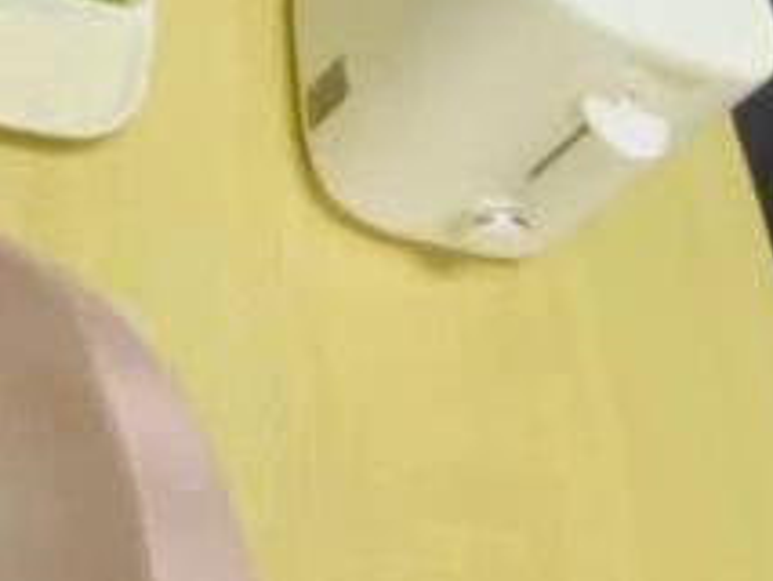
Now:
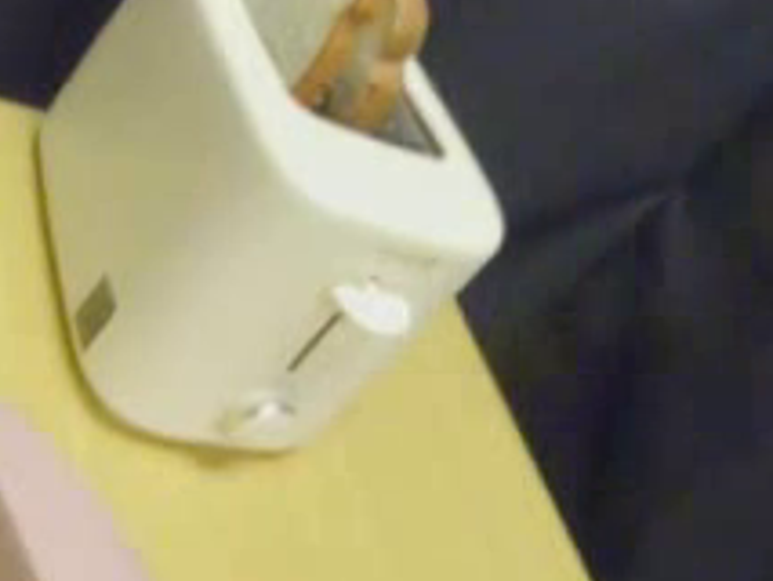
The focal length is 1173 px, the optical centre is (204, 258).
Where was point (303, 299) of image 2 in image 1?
[550, 106]
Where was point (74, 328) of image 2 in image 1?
[304, 107]
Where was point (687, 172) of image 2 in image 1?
out of view
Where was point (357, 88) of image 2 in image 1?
out of view
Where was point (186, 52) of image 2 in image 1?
out of view
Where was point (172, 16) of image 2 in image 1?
out of view
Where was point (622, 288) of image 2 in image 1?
out of view
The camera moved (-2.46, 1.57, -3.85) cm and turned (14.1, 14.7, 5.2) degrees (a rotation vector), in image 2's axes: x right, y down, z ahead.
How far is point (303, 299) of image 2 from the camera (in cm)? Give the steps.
Match in image 1: (550, 106)
Lens distortion: too large to triangulate
Depth by eye ≈ 44.8 cm
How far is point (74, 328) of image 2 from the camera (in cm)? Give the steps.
Match in image 1: (304, 107)
Lens distortion: too large to triangulate
Depth by eye ≈ 51.9 cm
